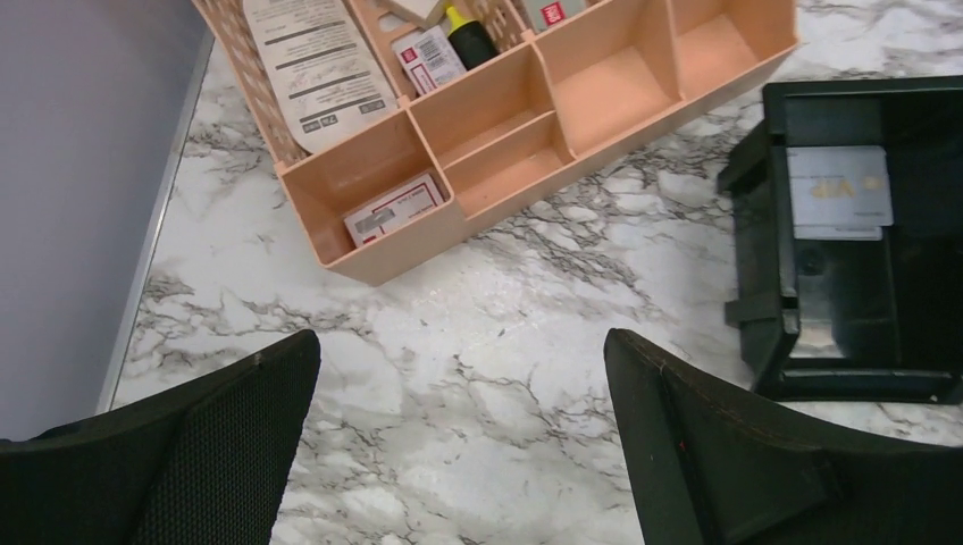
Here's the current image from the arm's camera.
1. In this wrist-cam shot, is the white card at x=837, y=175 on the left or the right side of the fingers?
Right
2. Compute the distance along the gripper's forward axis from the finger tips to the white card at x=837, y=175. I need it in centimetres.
18.0 cm
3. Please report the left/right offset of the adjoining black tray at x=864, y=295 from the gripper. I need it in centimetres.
Right: 25.9 cm
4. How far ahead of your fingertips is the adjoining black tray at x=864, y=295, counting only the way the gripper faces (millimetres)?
114 mm
